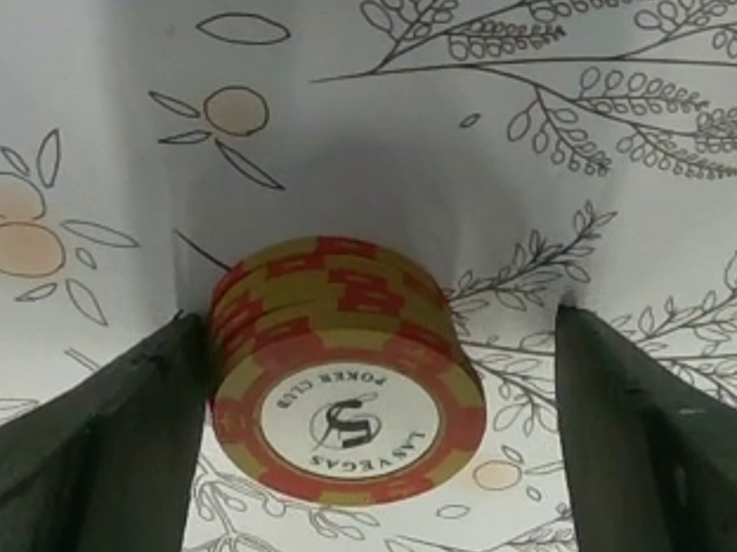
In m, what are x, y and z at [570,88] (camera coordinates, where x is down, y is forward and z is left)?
(-0.025, 0.121, -0.027)

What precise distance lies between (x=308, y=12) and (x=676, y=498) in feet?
0.231

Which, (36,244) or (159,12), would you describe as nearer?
(159,12)

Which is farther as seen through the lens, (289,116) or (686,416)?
(289,116)

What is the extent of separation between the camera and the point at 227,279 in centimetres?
14.2

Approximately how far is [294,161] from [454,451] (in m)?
0.049

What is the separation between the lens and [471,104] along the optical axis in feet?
0.404

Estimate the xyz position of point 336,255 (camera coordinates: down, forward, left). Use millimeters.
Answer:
(-3, 136, 5)

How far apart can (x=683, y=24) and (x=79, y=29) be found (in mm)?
77

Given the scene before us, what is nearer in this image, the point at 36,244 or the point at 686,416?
the point at 686,416

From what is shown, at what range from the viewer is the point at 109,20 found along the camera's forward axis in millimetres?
115

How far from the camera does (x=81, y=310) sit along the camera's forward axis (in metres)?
0.149

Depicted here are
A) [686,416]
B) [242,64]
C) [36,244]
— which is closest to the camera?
[686,416]

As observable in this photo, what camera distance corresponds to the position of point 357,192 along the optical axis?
0.133 metres

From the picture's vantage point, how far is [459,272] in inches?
5.63

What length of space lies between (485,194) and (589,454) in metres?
0.039

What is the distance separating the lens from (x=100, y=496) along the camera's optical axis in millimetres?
96

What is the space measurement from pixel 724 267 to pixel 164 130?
0.086 m

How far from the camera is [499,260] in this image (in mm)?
141

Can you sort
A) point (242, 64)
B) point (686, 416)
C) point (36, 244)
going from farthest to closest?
1. point (36, 244)
2. point (242, 64)
3. point (686, 416)

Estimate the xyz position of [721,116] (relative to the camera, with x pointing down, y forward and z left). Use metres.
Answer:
(-0.022, 0.124, -0.048)

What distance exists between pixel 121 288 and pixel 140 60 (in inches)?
1.62

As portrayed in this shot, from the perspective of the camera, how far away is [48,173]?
0.431 feet
